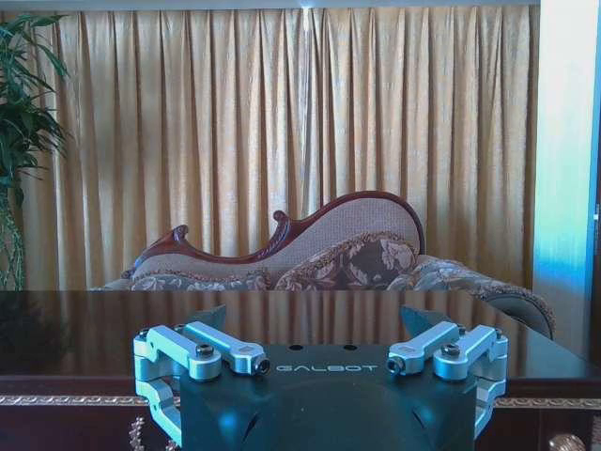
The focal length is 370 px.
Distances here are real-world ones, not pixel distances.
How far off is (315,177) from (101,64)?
1.70 m

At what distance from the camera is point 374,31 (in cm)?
256.4

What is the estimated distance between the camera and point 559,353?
0.53 metres

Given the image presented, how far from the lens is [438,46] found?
2562 mm

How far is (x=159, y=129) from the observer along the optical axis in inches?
102.12

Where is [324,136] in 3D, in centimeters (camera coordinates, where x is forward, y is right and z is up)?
(259.2, 19.7, 64.4)

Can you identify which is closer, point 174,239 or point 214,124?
point 174,239

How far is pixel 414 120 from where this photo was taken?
8.513 ft

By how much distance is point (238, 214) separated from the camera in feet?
8.57

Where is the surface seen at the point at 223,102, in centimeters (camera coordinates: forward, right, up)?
(256.8, -50.8, 87.7)

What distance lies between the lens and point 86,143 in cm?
259.4

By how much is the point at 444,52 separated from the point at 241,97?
145.9 centimetres

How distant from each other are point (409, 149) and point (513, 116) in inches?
29.87

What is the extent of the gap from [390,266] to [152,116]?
1939 millimetres

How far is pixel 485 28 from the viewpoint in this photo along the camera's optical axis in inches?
100.57

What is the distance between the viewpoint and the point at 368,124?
2.60 metres

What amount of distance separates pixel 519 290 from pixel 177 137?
2272 millimetres

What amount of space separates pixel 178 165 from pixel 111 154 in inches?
19.32

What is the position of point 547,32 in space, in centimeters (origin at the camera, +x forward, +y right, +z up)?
(208.3, 143.6, 111.8)

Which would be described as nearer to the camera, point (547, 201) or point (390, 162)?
point (547, 201)
